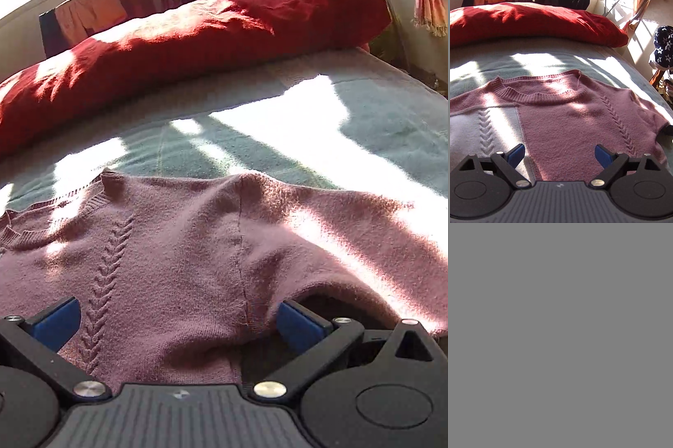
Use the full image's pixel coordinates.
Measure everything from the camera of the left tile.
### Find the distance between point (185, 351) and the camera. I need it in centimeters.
17.4 cm

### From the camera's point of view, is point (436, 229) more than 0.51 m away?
no

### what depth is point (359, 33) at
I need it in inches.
21.3 in

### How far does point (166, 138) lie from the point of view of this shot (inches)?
16.2 in

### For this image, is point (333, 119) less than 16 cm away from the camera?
no

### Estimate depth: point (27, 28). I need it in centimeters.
162.5 cm

